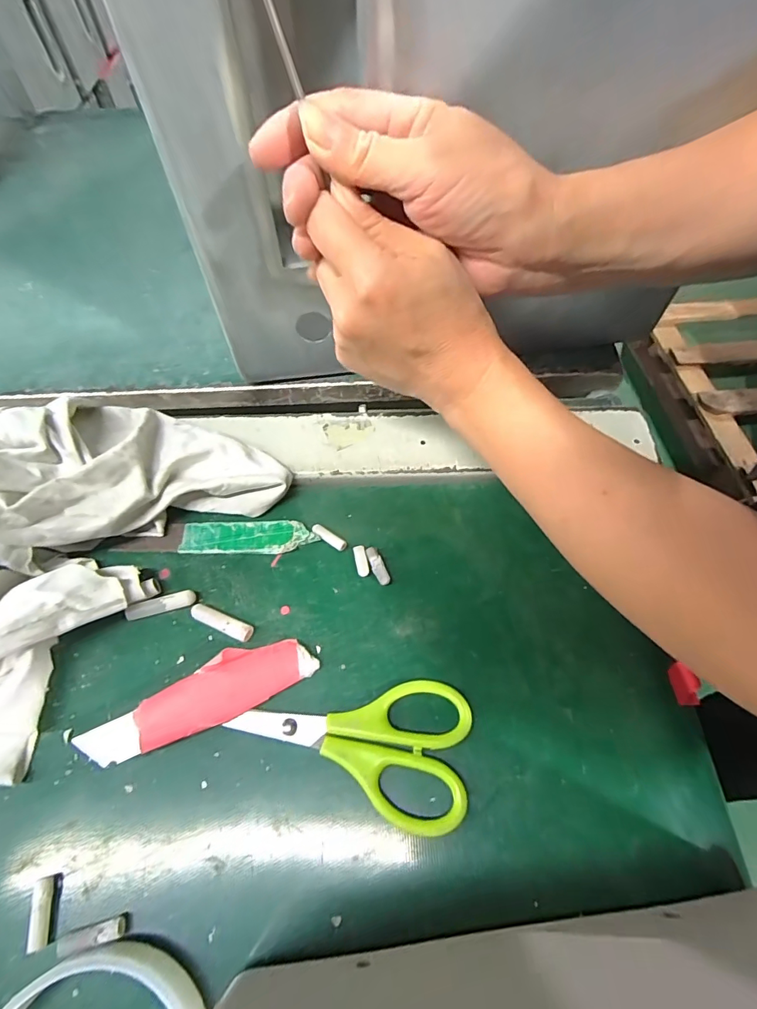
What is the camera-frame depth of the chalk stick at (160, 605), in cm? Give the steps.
Opposite edges: (124, 613), (197, 597)
Real size across the line of sight ≈ 3.9 cm
Apparent size = sqrt((197 - 124)^2 + (613 - 597)^2) = 75 px
Focal length ≈ 450 px
Depth = focal length * real size / apparent size = 450 * 3.9 / 75 = 23.4 cm
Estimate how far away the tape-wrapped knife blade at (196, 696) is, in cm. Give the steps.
Opposite edges: (93, 761), (301, 644)
Real size across the line of sight ≈ 10.9 cm
Apparent size = sqrt((301 - 93)^2 + (761 - 644)^2) = 239 px
Depth = focal length * real size / apparent size = 450 * 10.9 / 239 = 20.5 cm
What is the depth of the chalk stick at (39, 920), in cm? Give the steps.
Opposite edges: (46, 876), (36, 952)
Real size across the line of sight ≈ 3.0 cm
Apparent size = sqrt((46 - 36)^2 + (952 - 876)^2) = 77 px
Depth = focal length * real size / apparent size = 450 * 3.0 / 77 = 17.5 cm
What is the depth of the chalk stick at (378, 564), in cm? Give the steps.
Opposite edges: (369, 547), (386, 586)
Real size across the line of sight ≈ 2.3 cm
Apparent size = sqrt((386 - 369)^2 + (586 - 547)^2) = 43 px
Depth = focal length * real size / apparent size = 450 * 2.3 / 43 = 24.1 cm
